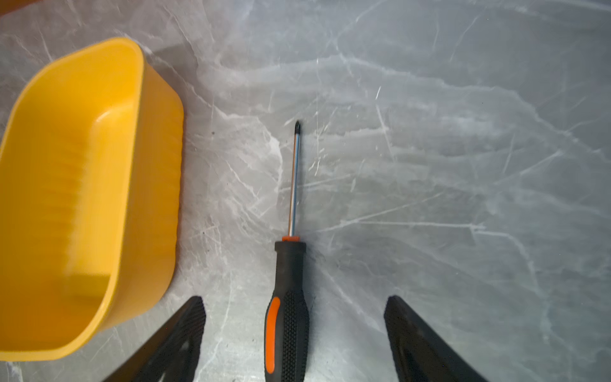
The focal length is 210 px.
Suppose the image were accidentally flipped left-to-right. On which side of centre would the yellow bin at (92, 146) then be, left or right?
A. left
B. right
B
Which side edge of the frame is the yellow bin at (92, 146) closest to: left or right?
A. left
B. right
A
